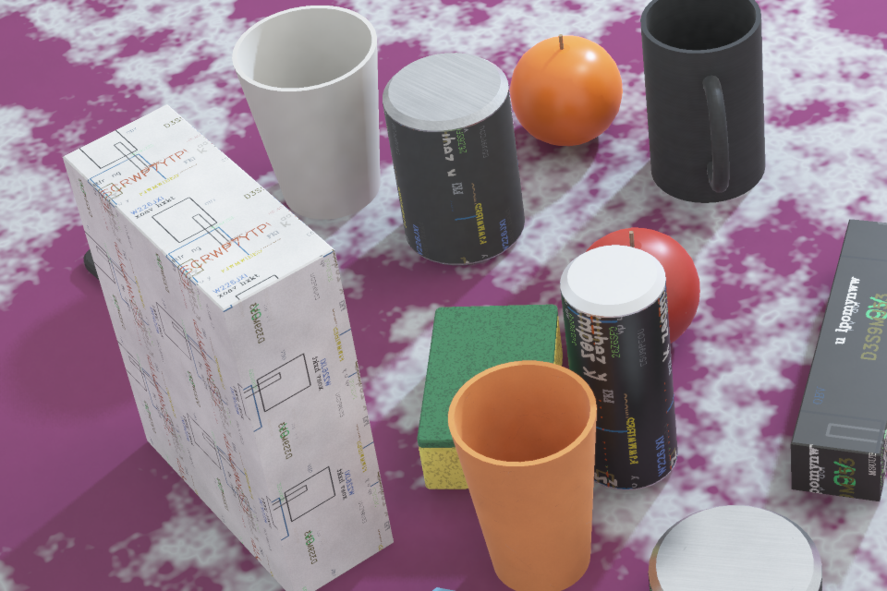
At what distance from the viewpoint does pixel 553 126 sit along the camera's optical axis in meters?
1.36

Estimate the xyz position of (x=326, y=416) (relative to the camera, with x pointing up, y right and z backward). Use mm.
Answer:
(-60, -58, -1077)

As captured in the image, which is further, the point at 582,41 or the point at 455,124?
the point at 582,41

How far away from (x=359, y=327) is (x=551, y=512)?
257mm

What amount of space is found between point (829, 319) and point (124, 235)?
0.39 meters

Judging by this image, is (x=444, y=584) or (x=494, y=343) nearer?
(x=444, y=584)

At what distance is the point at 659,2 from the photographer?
1.31 m

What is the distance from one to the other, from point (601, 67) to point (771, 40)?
0.510ft

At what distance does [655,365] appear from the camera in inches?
43.66

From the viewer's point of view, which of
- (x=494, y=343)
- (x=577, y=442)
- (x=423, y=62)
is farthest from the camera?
(x=423, y=62)

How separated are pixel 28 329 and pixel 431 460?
0.981ft

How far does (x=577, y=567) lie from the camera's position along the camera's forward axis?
1115 millimetres

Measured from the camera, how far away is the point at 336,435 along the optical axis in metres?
1.09

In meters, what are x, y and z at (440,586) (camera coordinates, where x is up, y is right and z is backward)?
(-0.151, -0.002, -1.132)

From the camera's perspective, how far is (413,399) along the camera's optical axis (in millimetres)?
1238

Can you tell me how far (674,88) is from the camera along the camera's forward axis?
4.213ft

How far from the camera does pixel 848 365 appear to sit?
45.89 inches
